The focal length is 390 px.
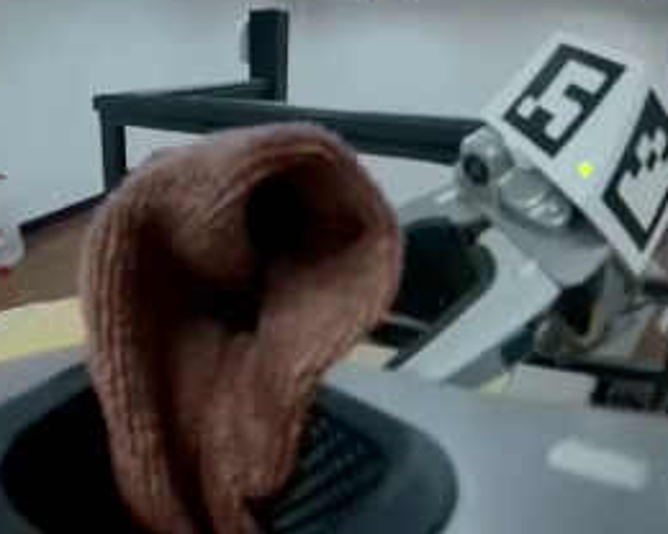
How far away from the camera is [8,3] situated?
1.079 m

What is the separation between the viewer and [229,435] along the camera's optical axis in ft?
0.257

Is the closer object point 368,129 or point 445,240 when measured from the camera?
point 445,240

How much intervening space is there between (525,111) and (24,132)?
2106 mm

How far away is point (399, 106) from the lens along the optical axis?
3.758 metres

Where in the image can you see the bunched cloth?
(237, 355)

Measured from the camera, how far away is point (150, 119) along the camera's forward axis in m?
0.726

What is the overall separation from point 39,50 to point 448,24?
139.29 inches

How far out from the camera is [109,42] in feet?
5.686

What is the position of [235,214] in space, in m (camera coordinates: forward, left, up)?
(0.066, 0.016, 0.009)

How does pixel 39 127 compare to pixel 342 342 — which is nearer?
pixel 342 342

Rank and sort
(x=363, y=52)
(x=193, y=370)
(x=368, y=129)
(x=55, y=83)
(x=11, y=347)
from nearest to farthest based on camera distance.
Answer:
(x=193, y=370) → (x=11, y=347) → (x=368, y=129) → (x=55, y=83) → (x=363, y=52)

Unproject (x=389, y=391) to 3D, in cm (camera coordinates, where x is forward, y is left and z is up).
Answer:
(9.0, -1.2, -2.6)

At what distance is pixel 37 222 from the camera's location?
5.629 ft

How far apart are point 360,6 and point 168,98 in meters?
3.592

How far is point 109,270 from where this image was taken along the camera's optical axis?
0.059 metres

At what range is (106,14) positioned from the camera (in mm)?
1636

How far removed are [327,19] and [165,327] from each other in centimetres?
426.4
